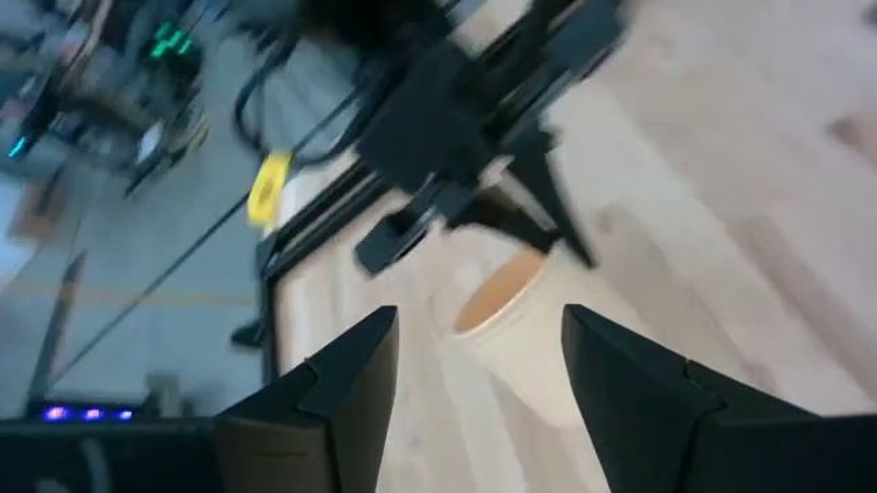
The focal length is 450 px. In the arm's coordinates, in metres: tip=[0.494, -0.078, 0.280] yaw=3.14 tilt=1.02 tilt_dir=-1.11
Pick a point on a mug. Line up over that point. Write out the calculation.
Mug: pixel (507, 329)
Going straight down, the gripper lands at: (695, 437)
Gap right in the image ≈ -0.040 m
Gap up in the image ≈ 0.034 m
Image right, in the arm's axes = (cos(yaw), sin(yaw)) = (cos(3.14), sin(3.14)) = (-1.000, 0.002)
Image up, in the arm's axes = (-sin(yaw), cos(yaw)) = (-0.002, -1.000)
Move = gap right × image right + gap up × image up = -0.040 × (-1.000, 0.002) + 0.034 × (-0.002, -1.000) = (0.040, -0.034) m
Goal = tip + move = (0.494, -0.078) + (0.040, -0.034) = (0.534, -0.112) m
Length of the move = √(0.040² + (-0.034)²) = 0.052 m
Lined up before the move (within 0.02 m)? 0.052 ≥ 0.02, so no
